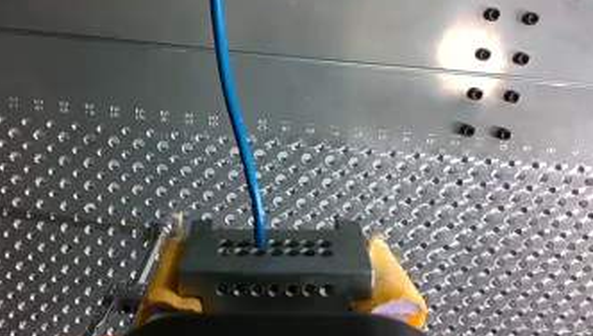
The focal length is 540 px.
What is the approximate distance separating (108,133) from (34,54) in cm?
8.0

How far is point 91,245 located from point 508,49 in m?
0.38

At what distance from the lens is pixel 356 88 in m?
0.44

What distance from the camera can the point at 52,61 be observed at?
0.41 m

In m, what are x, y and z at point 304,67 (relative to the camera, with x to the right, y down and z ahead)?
(0.006, -0.080, 0.428)

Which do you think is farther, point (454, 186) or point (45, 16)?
point (454, 186)

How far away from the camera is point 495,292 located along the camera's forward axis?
497 mm

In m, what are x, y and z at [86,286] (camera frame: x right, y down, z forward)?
(-0.188, 0.107, 0.471)

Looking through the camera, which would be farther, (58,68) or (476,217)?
(476,217)

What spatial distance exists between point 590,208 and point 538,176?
5.7 centimetres

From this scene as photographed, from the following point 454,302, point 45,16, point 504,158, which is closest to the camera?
point 45,16

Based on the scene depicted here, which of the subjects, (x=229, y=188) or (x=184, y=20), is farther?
(x=229, y=188)

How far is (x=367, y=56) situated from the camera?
42.9 centimetres

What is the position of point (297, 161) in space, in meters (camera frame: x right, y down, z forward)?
(0.001, -0.005, 0.450)

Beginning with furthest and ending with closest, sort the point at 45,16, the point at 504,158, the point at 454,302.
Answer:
the point at 454,302
the point at 504,158
the point at 45,16

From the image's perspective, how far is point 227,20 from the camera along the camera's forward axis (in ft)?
1.36

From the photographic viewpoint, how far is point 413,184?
1.518ft

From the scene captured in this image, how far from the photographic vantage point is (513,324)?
50.8cm

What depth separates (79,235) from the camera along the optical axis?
18.00 inches

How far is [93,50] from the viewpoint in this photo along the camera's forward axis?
415 millimetres

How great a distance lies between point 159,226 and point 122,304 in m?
0.11

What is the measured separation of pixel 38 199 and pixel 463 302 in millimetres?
387

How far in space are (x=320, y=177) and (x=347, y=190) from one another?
0.03 meters
